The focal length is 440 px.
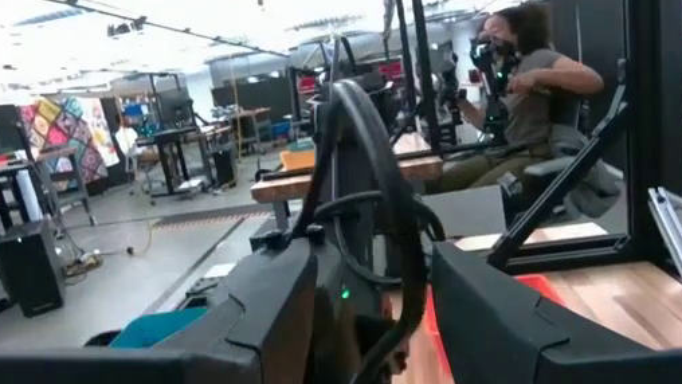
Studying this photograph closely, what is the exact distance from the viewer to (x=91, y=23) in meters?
5.05

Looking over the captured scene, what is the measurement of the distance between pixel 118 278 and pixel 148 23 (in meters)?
3.17

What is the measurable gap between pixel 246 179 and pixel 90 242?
199.6 cm

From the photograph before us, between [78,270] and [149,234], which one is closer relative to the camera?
[78,270]

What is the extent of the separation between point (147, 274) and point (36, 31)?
138.07 inches

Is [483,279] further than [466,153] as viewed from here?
No

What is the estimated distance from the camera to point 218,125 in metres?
5.46

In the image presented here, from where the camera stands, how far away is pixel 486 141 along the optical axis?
1873mm

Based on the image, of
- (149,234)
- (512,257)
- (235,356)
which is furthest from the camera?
(149,234)

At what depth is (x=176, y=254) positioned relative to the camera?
3.69 metres

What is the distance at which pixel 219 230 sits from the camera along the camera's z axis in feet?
13.66

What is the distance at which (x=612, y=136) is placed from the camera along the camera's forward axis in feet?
2.02

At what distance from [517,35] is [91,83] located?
5.12m

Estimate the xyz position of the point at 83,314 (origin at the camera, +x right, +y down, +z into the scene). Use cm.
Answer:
(-169.9, 81.2, 284.9)

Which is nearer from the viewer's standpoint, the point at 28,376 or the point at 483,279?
the point at 28,376

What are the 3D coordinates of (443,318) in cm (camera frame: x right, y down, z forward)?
(2.2, 2.7, 9.4)

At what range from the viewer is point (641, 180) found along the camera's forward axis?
621 millimetres

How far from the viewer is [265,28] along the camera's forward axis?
17.129 ft

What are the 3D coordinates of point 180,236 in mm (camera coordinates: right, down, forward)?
(-1546, 433, 4184)

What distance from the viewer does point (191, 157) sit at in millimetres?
5835

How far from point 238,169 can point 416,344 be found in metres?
5.37

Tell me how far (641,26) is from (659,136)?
0.15 metres

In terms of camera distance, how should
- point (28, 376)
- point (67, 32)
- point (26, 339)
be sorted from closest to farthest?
point (28, 376)
point (26, 339)
point (67, 32)
